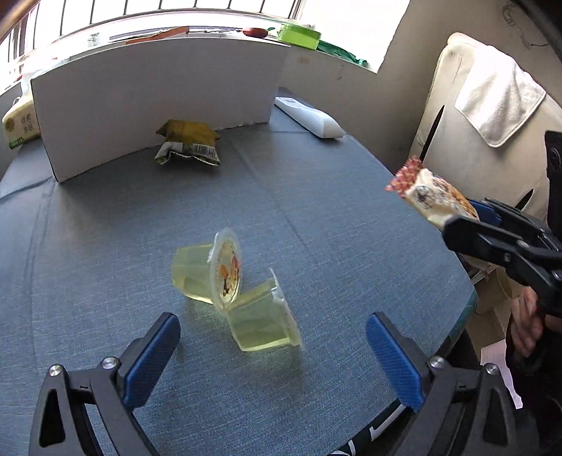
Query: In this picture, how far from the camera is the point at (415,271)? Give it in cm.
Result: 19.3 centimetres
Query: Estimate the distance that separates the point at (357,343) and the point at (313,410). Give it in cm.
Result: 5.5 centimetres
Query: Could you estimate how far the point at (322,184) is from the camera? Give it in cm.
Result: 23.3 centimetres
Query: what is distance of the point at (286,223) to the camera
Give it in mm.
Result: 184 millimetres
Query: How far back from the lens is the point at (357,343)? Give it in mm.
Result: 133 millimetres
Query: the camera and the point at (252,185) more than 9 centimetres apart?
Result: yes
